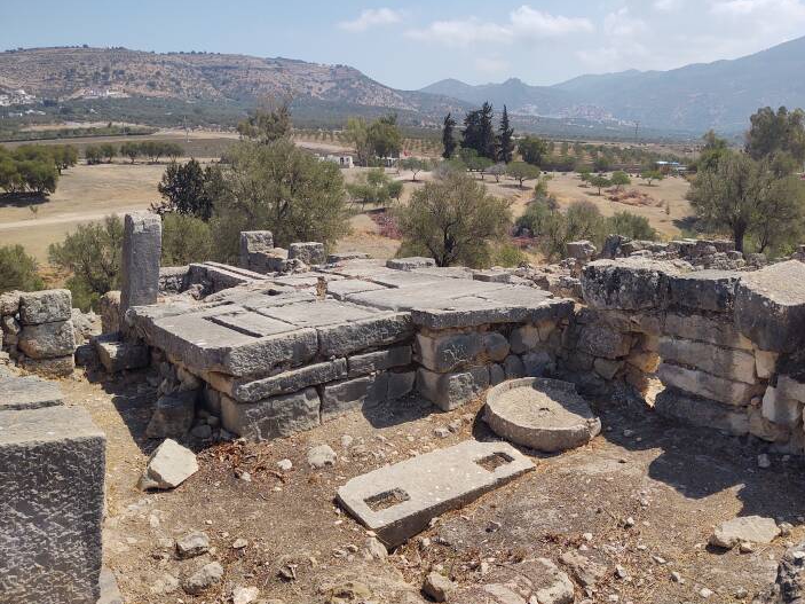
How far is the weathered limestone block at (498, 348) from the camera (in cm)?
741.4
